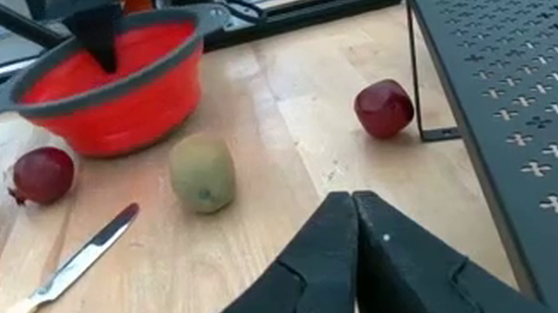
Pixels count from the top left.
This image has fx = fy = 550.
### Is the tool center point of the end effector to the right of the red bowl at pixel x=115, y=110?
Yes.

### in this photo, which way does the dark red fruit at pixel x=382, y=105 have to slide to end up at the red bowl at pixel x=115, y=110: right or left?
Left.

### Would moving the gripper ahead by 0.8 metres leave its fingertips short of the dark red fruit at pixel x=382, y=105?
No.

